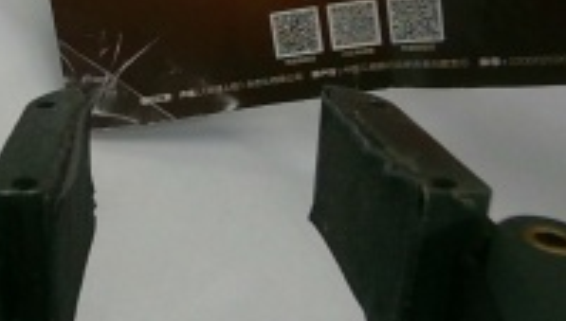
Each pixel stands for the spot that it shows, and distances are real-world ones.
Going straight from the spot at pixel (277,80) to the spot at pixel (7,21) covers 11 centimeters.
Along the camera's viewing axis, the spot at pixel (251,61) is 22 centimeters out.
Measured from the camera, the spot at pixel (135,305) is 19 centimeters away.
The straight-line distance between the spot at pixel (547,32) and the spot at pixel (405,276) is 16 centimeters.
